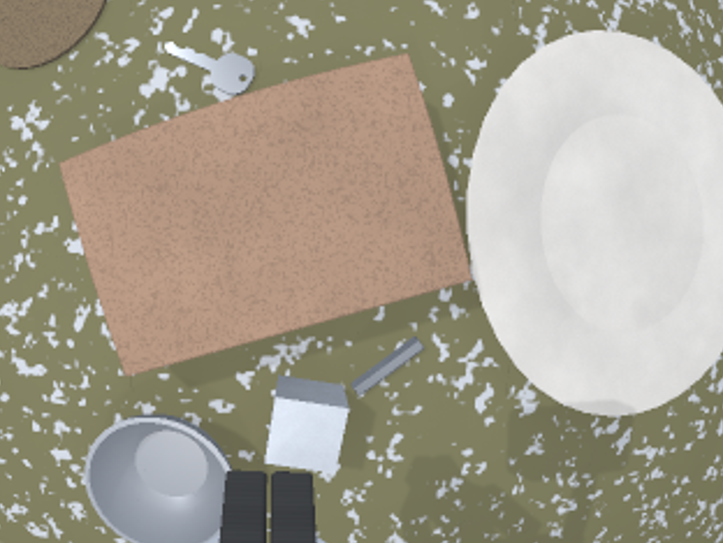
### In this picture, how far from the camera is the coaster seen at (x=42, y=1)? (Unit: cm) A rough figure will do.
roughly 22 cm

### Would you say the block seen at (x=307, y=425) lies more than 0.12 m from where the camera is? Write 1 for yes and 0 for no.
1

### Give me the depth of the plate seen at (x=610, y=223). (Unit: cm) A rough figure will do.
roughly 28 cm

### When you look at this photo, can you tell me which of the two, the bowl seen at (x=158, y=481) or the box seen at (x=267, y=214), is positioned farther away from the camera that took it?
the bowl

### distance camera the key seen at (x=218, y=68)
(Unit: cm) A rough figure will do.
roughly 24 cm

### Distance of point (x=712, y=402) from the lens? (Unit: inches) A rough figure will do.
roughly 12 in

